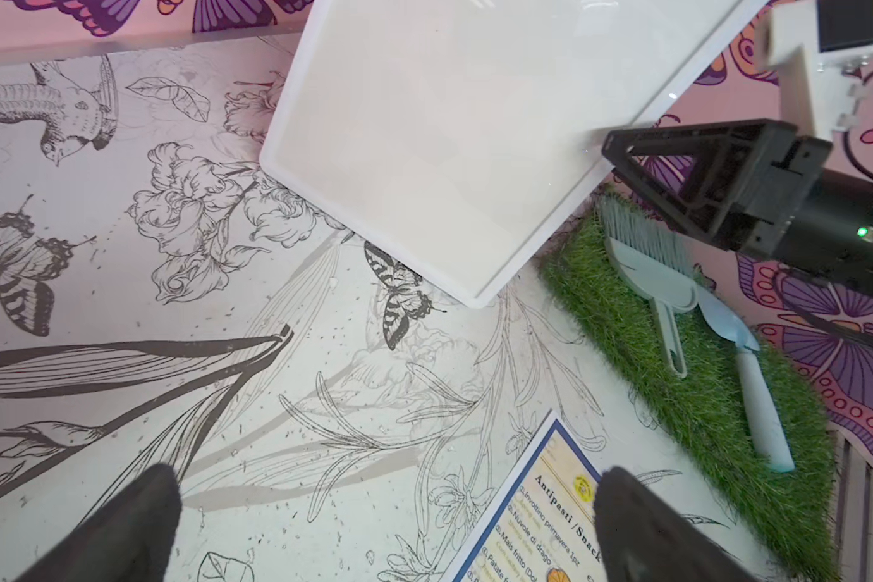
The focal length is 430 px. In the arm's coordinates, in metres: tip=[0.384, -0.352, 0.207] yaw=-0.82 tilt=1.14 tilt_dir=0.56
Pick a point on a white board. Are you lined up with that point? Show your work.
White board: at (526, 10)
Spot straight below the gripper: (259, 547)
Gap right in the picture ≈ 0.084 m
Gap up in the picture ≈ 0.243 m
Picture right, in the arm's axes = (cos(yaw), sin(yaw)) = (cos(-0.82), sin(-0.82)) = (0.682, -0.731)
Picture up, in the arm's axes = (-sin(yaw), cos(yaw)) = (0.731, 0.682)
Move = gap right × picture right + gap up × picture up = 0.084 × (0.682, -0.731) + 0.243 × (0.731, 0.682) = (0.235, 0.104) m
Goal = tip + move = (0.384, -0.352) + (0.235, 0.104) = (0.619, -0.248) m
Length of the move = √(0.235² + 0.104²) = 0.257 m
Lined up (within 0.02 m)? 0.257 ≥ 0.02, so no
